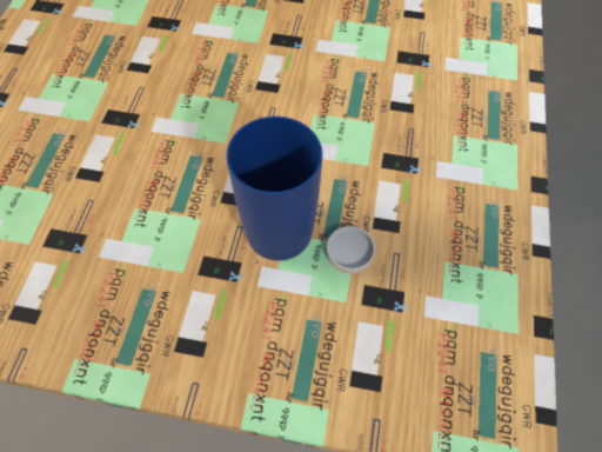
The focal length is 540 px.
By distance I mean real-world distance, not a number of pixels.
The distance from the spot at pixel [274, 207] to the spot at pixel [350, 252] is 158mm.
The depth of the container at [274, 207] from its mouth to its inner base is 156mm.
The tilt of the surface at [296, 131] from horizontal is 89°.
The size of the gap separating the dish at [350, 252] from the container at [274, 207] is 21mm.
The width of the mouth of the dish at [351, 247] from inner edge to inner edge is 54mm.
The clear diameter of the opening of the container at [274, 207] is 89mm.
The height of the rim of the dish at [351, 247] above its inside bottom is 12mm.
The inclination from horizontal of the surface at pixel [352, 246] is 0°.
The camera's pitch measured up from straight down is 29°.
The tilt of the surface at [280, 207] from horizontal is 89°.
